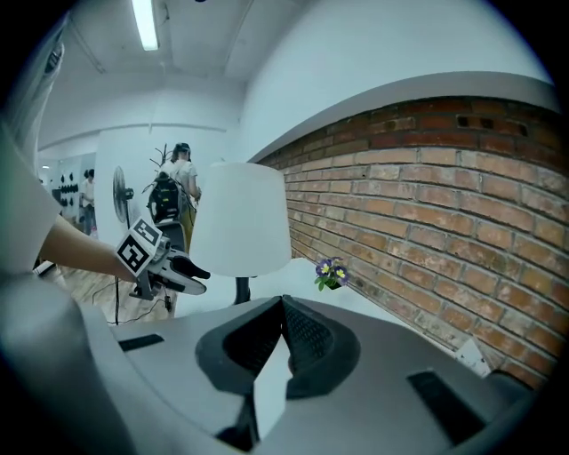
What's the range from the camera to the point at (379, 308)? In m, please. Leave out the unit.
0.366
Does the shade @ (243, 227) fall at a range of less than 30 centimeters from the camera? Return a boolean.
true
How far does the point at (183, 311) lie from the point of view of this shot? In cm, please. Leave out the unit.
28.9
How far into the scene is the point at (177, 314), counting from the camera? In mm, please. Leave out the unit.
272
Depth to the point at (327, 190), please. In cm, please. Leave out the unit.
59.8
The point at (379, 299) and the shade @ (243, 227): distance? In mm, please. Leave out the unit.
504
